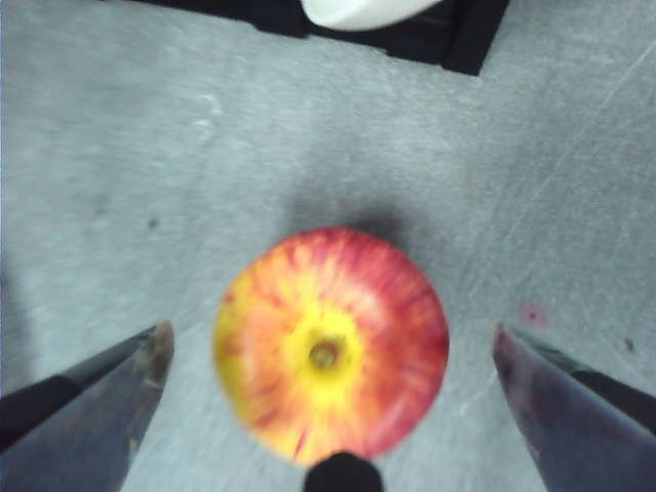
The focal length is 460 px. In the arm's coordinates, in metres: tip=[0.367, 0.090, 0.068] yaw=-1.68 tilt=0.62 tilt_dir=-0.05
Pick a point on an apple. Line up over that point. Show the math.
Apple: at (332, 344)
Where the gripper would land: (335, 333)
Offset right in the picture ~ -0.001 m
Offset up in the picture ~ -0.003 m
Picture right, in the arm's axes = (cos(yaw), sin(yaw)) = (cos(-1.68), sin(-1.68)) = (-0.109, -0.994)
Picture up, in the arm's axes = (-sin(yaw), cos(yaw)) = (0.994, -0.109)
Move = offset right * picture right + offset up * picture up = -0.001 * (-0.109, -0.994) + (-0.003) * (0.994, -0.109) = (-0.003, 0.001) m
Target = tip + move = (0.367, 0.090) + (-0.003, 0.001) = (0.364, 0.091) m
Length of the move = sqrt((-0.003)**2 + 0.001**2) = 0.003 m
Lined up already (within 0.02 m)? 0.003 < 0.02, so yes
